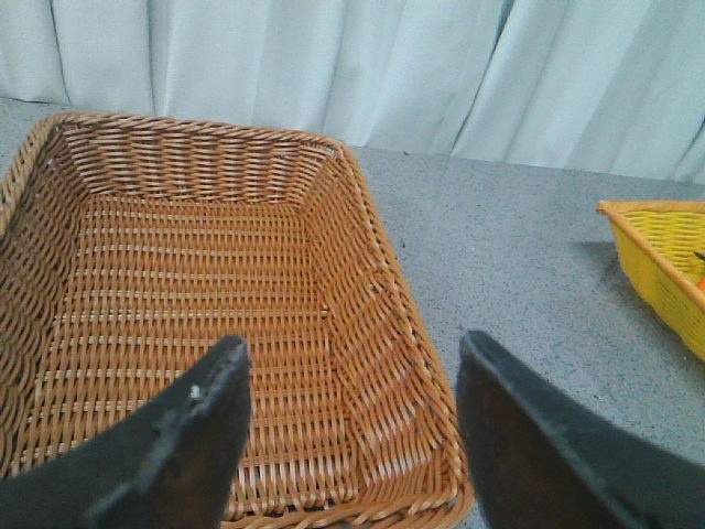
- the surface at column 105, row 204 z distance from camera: 42 cm
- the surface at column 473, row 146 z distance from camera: 65 cm
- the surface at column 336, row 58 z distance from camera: 57 cm
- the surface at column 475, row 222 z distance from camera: 55 cm
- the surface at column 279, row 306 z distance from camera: 37 cm
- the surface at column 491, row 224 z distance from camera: 56 cm
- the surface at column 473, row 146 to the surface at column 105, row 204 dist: 42 cm
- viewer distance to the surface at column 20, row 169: 35 cm
